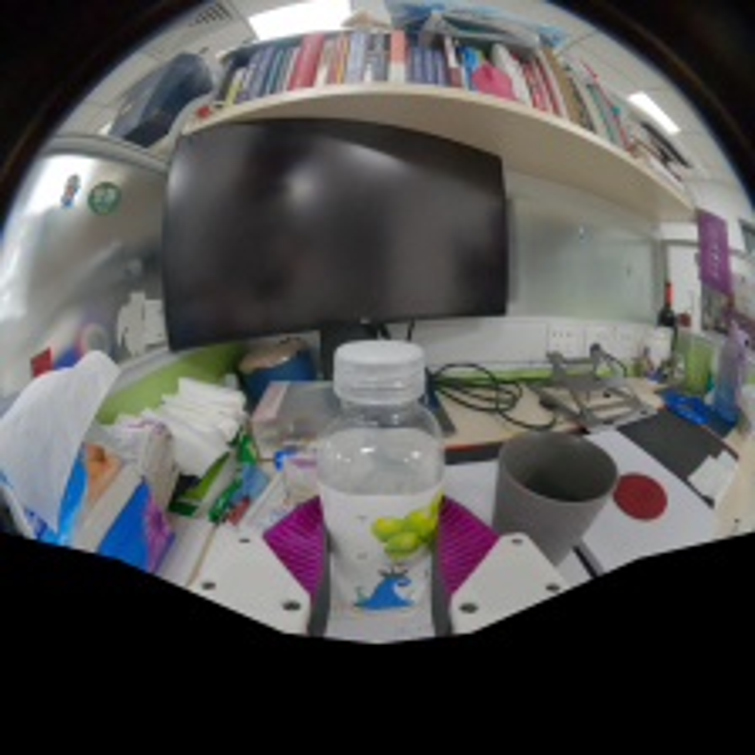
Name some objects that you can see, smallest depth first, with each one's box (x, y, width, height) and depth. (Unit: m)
- gray cup: [492, 431, 125, 135], 0.191 m
- black curved monitor: [162, 118, 347, 233], 0.344 m
- blue round container: [239, 340, 78, 64], 0.456 m
- black cable: [431, 364, 125, 67], 0.532 m

